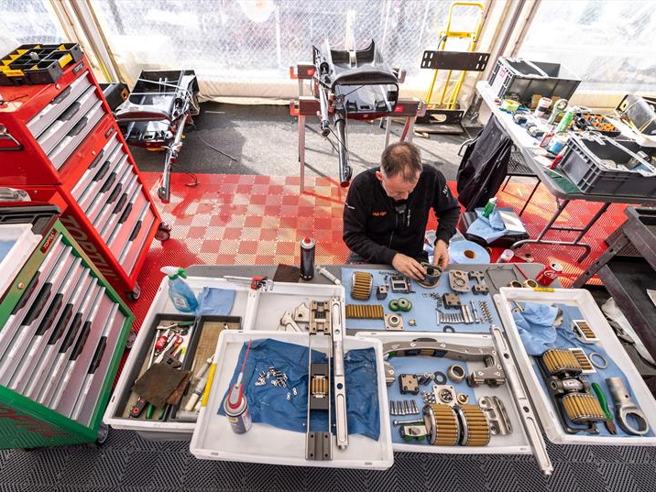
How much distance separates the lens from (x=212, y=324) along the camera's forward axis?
1602mm

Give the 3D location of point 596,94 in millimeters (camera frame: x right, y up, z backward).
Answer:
(4059, 2278, -4830)

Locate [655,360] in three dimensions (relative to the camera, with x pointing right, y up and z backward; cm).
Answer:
(178, -62, -173)

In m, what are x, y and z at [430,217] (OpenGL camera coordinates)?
(1.05, 0.29, -3.36)

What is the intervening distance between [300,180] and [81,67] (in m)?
1.98

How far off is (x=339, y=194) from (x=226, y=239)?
1284mm

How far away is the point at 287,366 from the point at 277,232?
2.01m

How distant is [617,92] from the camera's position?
4.82 metres

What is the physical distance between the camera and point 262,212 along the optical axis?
11.2 feet

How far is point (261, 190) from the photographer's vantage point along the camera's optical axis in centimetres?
367

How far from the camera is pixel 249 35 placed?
4561 mm

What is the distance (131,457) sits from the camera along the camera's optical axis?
1902 mm

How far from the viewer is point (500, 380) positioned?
1329 millimetres

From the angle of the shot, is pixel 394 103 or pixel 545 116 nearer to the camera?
pixel 394 103

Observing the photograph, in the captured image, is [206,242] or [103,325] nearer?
[103,325]

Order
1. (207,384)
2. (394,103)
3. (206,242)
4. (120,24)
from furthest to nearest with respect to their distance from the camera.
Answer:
(120,24) → (206,242) → (394,103) → (207,384)

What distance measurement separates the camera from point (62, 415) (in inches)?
63.7

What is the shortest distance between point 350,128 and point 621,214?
342 centimetres

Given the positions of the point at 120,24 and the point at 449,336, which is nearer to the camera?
the point at 449,336

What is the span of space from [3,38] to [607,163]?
20.2 ft

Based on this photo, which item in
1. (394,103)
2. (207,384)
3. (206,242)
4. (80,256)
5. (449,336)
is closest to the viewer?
(207,384)

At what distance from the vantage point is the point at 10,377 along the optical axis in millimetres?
1380

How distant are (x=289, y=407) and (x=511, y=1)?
16.7 ft
